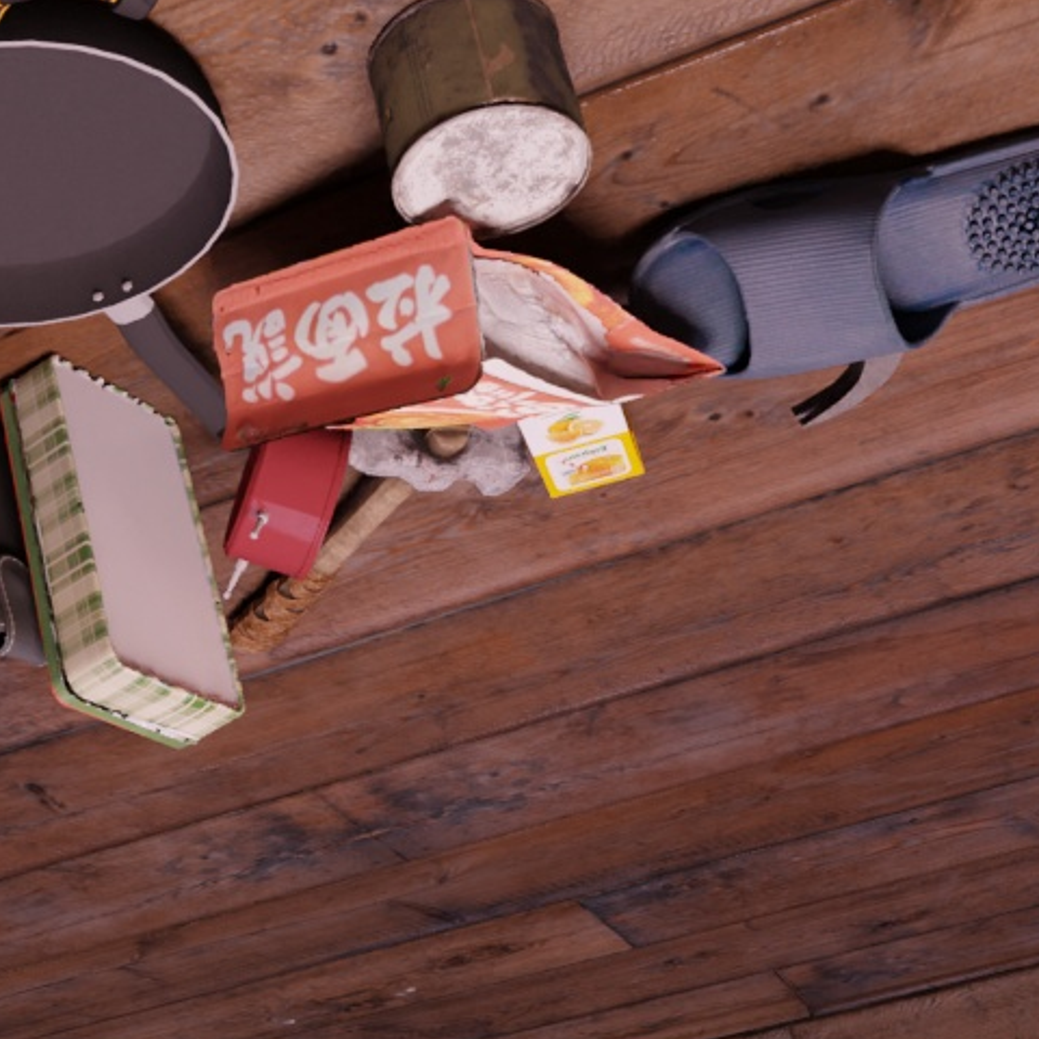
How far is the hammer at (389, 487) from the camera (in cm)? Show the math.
Edge pixels: (230, 623), (520, 433)
True size parallel to the image plane ≈ 22.1 cm
Size in the image = √((520 − 230)² + (623 − 433)²) = 347 px
Focal length ≈ 1990 px
Distance from the camera = focal length × true size ÷ size in the image = 1990 × 22.1 ÷ 347 = 126.7 cm
